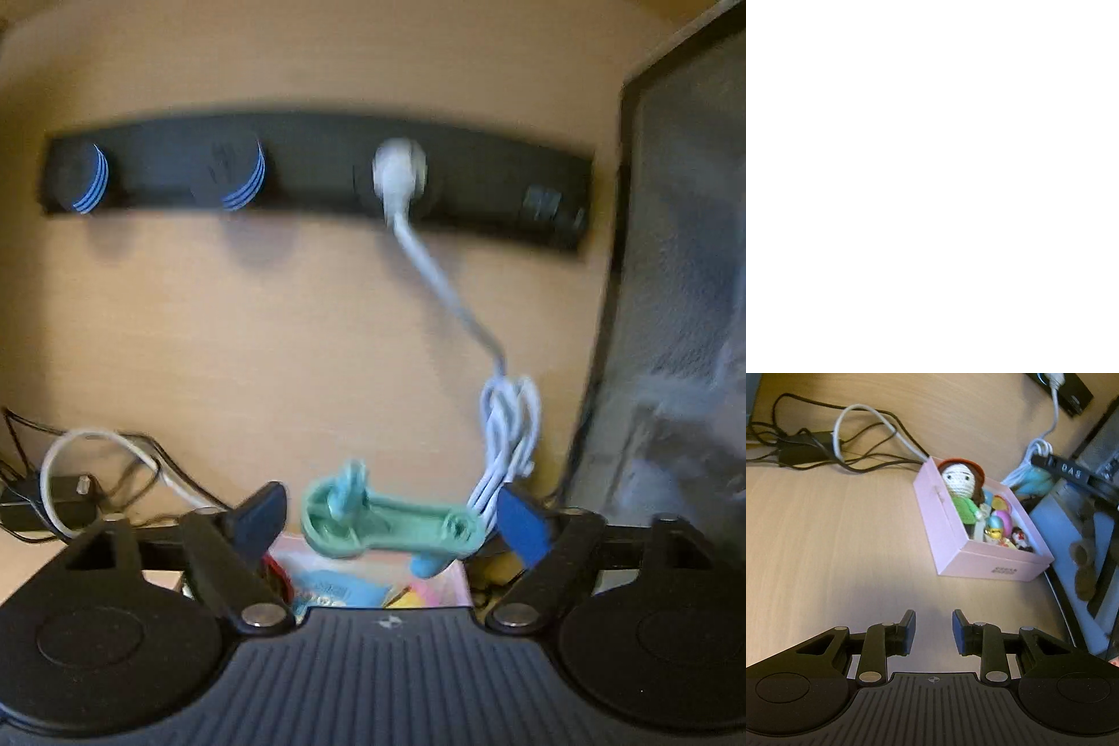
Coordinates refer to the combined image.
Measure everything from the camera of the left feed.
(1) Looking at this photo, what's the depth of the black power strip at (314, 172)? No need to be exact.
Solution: 28 cm
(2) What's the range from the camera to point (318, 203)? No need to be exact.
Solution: 30 cm
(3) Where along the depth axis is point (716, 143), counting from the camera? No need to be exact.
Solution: 13 cm
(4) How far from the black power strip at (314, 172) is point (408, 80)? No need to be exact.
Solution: 10 cm
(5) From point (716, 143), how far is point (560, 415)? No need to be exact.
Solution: 24 cm
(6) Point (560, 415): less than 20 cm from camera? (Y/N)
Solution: N
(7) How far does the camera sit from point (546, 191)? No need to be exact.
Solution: 28 cm
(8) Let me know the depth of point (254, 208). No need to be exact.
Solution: 31 cm
